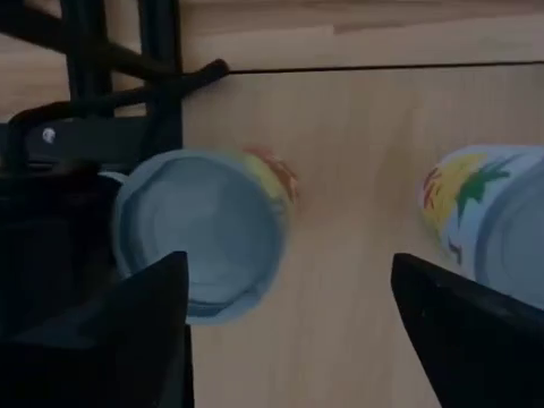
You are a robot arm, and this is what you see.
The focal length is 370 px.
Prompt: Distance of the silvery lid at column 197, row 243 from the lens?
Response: 13.5 cm

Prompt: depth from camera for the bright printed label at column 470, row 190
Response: 13.3 cm

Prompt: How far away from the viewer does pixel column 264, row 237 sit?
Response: 13.1 cm

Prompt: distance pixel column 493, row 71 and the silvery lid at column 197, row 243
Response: 16.4 cm

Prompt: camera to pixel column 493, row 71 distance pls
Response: 18.2 cm

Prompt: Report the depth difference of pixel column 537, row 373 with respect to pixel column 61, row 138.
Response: -18.9 cm

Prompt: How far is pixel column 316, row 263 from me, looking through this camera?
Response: 21.9 cm

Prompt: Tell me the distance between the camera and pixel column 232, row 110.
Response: 20.9 cm

